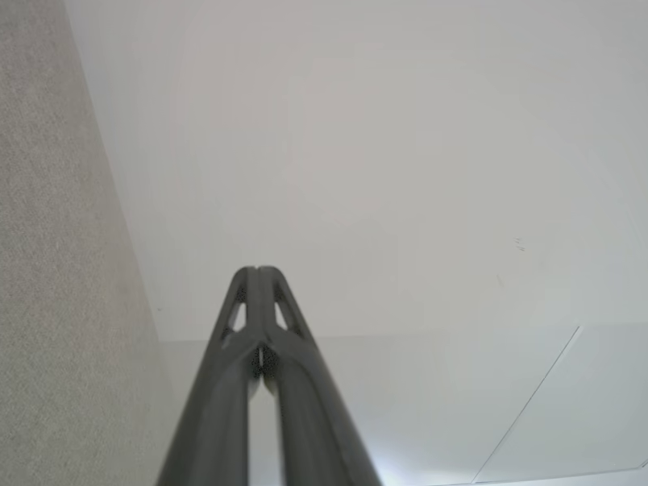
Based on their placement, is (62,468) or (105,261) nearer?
(62,468)

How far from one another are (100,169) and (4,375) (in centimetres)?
21.3

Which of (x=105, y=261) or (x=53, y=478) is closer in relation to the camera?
(x=53, y=478)

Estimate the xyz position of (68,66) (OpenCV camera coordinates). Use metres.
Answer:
(-0.208, -0.145, 0.287)

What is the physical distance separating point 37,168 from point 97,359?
17.7cm

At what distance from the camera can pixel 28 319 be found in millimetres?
220

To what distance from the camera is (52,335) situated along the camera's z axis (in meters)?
0.25

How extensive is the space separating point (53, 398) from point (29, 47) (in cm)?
24.0

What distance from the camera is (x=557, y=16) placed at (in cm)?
48.2

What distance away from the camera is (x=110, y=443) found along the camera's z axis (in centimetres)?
35.4

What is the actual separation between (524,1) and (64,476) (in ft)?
2.10

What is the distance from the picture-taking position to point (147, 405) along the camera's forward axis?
489mm

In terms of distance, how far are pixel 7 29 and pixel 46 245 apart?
0.14 meters

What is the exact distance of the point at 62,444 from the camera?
0.26 meters

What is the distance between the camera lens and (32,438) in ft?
0.74

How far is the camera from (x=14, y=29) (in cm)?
21.1

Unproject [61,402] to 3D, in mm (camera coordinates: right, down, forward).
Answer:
(-186, 115, 261)

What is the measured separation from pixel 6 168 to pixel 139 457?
1.245 ft

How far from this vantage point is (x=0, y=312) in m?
0.19

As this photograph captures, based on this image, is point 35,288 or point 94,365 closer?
point 35,288

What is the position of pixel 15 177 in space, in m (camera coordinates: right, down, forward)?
(-0.184, -0.039, 0.209)
